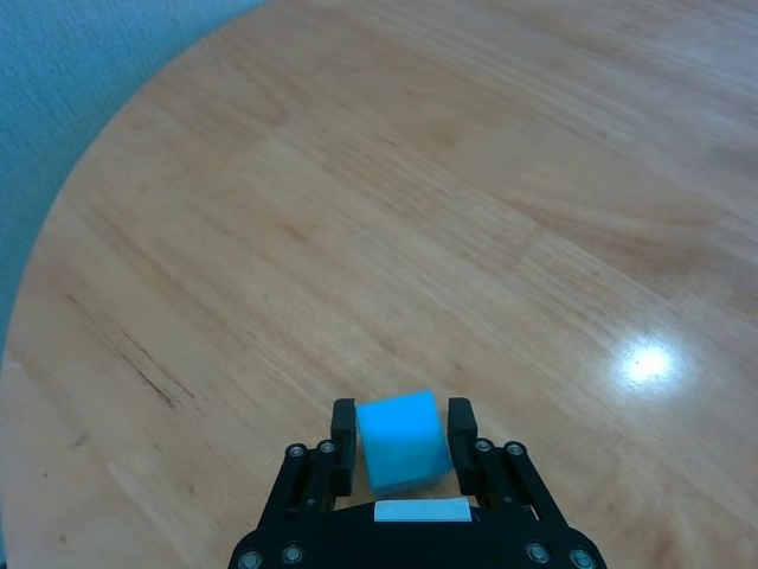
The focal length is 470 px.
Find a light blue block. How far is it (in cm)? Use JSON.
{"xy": [406, 455], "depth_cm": 16.6}
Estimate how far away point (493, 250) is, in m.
0.245
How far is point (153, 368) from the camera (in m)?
0.215
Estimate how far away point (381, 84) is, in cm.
31.4
